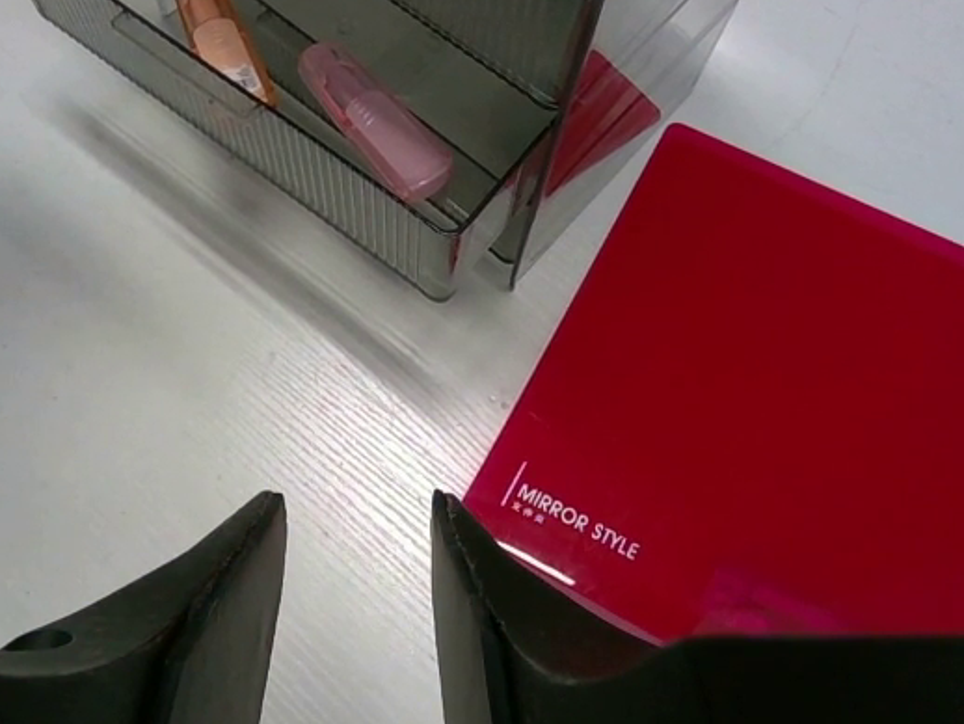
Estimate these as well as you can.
Question: Which side edge, left or right, would the red notebook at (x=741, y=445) leave the frame through if it took the longest horizontal path out?
Answer: left

Question: Sharing only one half of the picture, left or right, which half would mostly show the red notebook?
Answer: right

